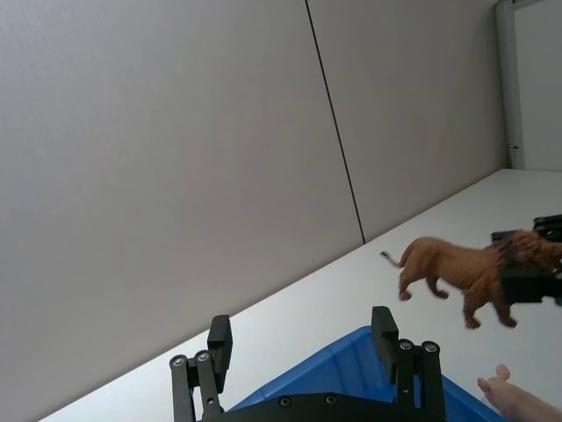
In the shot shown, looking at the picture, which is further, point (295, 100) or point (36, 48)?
point (295, 100)

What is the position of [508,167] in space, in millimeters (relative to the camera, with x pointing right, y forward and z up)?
(530, 803, 89)

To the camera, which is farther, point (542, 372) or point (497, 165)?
point (497, 165)

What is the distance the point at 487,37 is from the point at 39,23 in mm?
789

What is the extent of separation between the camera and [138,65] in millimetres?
445

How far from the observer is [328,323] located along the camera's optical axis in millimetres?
472

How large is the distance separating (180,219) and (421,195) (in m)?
0.485

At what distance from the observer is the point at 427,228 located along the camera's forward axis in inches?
25.26

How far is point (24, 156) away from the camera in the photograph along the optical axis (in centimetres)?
40.2

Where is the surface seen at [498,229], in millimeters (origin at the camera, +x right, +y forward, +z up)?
(358, 570, -40)

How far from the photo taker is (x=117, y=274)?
46.6 centimetres

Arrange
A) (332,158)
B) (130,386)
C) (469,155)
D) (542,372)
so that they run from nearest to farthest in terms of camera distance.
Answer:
(542,372), (130,386), (332,158), (469,155)

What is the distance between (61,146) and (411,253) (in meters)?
0.414

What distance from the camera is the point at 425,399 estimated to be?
5.18 inches

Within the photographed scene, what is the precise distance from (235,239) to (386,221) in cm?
31.1

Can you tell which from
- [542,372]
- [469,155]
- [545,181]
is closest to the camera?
[542,372]

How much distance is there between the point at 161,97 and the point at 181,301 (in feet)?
0.959

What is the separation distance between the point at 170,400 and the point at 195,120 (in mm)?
363

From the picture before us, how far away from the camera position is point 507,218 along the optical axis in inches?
23.38

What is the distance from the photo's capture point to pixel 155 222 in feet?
1.577

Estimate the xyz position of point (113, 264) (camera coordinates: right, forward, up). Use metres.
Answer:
(-0.226, 0.462, -0.078)

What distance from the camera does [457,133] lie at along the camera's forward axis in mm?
723

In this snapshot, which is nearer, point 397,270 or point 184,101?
point 184,101
